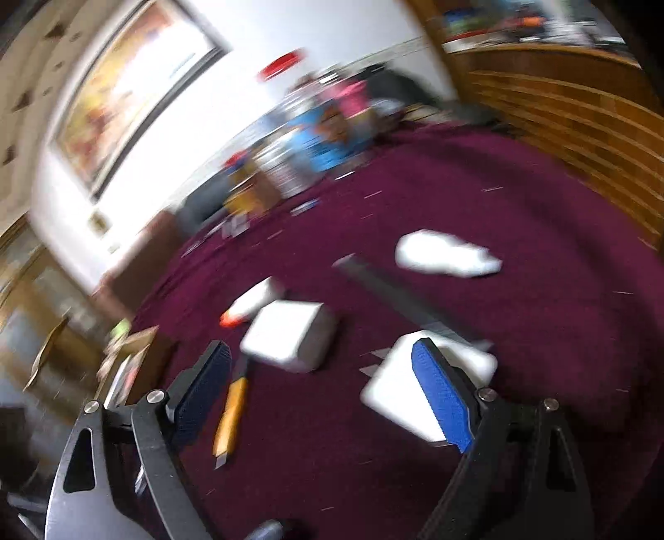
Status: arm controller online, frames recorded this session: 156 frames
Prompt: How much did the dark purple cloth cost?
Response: I can't tell its price from a photo.

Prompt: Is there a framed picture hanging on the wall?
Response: Yes, there is.

Prompt: Does the spot at (x=399, y=386) fall at a range of less than 10 inches from the camera?
Response: yes

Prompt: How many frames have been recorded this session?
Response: 156 frames have been recorded this session.

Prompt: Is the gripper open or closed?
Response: The gripper is open.

